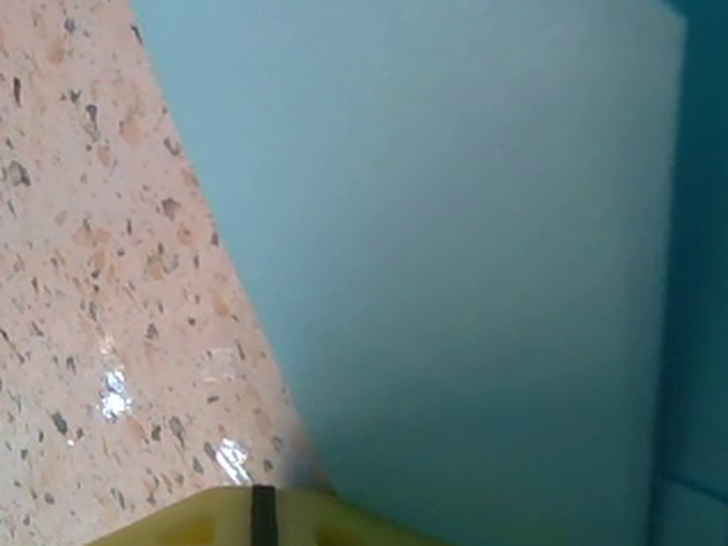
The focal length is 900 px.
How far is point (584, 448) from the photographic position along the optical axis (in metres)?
0.067

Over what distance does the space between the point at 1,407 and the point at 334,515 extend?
0.079 metres

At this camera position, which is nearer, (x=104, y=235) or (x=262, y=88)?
(x=262, y=88)

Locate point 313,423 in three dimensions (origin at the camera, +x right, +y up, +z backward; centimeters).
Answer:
(-0.5, -1.4, -8.7)

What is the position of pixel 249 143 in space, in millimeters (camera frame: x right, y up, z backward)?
(-10, 12, -80)

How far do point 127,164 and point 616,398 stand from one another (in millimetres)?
61

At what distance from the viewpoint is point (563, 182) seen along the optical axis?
0.061 metres

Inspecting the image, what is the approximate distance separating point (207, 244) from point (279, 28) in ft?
0.094

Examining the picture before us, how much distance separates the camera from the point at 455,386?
0.238 ft

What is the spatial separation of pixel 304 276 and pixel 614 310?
29 mm

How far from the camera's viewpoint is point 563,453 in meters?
0.068

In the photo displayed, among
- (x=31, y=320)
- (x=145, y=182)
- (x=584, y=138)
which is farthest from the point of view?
(x=31, y=320)

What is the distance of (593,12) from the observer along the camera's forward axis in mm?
56

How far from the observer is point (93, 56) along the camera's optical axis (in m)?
0.100

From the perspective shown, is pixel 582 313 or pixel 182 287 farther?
pixel 182 287

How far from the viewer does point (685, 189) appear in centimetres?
5.7

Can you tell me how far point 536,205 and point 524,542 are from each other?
2.8 cm

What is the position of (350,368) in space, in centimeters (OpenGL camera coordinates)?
(-0.1, -0.8, -8.0)

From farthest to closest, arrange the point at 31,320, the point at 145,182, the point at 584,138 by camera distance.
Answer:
1. the point at 31,320
2. the point at 145,182
3. the point at 584,138

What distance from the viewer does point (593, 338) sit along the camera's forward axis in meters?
0.063

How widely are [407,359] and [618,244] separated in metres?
0.022

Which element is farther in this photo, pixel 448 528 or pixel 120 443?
pixel 120 443

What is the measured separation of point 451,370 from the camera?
0.072 meters
